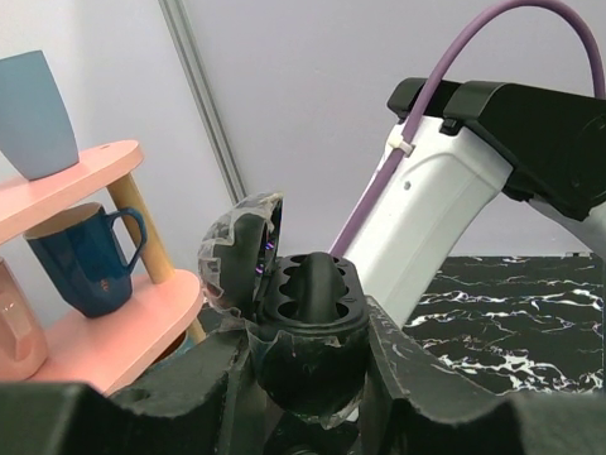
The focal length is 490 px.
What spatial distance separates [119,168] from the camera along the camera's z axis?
453 millimetres

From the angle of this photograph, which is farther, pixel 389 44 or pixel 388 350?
pixel 389 44

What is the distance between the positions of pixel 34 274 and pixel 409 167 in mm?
590

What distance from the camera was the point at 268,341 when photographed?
101 mm

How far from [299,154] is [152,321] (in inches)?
21.05

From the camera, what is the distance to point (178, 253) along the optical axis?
0.959 m

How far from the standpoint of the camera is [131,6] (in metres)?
0.867

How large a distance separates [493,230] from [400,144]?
621 mm

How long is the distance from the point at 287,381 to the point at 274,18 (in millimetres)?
852

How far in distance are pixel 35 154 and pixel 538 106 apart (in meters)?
0.425

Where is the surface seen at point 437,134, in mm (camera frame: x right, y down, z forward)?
(74, -51, 270)

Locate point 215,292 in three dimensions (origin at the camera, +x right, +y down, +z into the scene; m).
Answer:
(-0.018, 0.013, 0.099)

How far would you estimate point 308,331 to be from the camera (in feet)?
0.337

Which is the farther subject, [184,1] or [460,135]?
[184,1]

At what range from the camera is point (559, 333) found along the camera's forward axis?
0.598m

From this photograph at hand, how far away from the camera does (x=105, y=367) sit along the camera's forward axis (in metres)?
0.458

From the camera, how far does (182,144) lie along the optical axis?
0.965 metres

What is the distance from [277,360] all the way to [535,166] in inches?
8.57

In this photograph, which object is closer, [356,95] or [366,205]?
[366,205]

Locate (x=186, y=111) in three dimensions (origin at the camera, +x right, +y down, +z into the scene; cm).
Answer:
(-22.7, -22.5, 97.4)

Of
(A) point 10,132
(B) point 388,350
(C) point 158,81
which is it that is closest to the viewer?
(B) point 388,350

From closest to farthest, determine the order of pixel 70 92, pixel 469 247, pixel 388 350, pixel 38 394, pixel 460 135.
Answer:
pixel 38 394, pixel 388 350, pixel 460 135, pixel 70 92, pixel 469 247

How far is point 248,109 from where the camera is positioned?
972 millimetres
